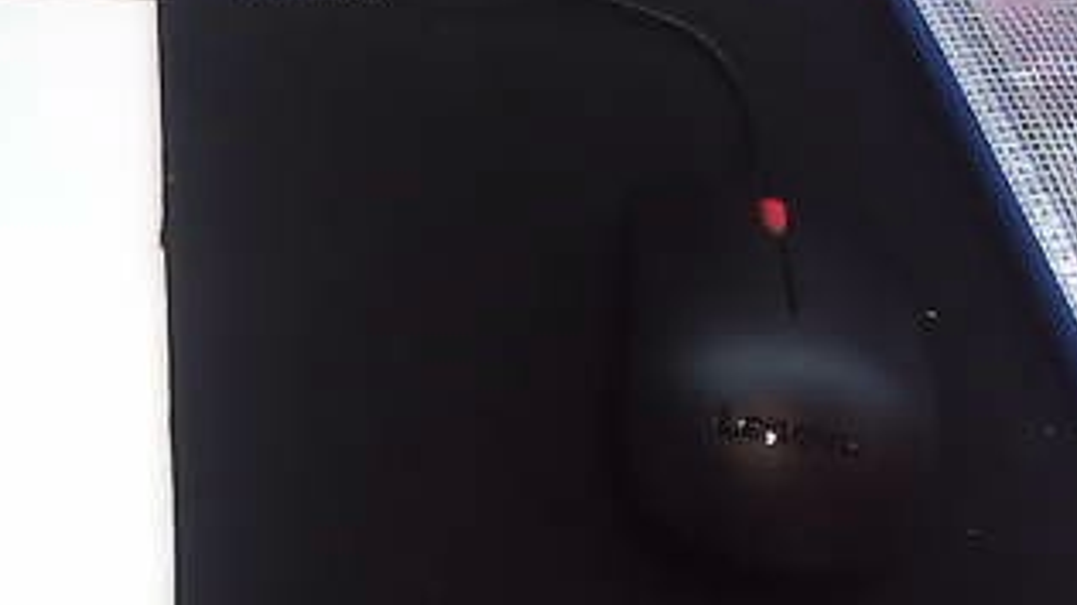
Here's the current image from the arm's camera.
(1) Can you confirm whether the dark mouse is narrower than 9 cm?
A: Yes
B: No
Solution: A
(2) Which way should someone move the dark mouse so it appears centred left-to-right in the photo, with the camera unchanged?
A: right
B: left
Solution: B
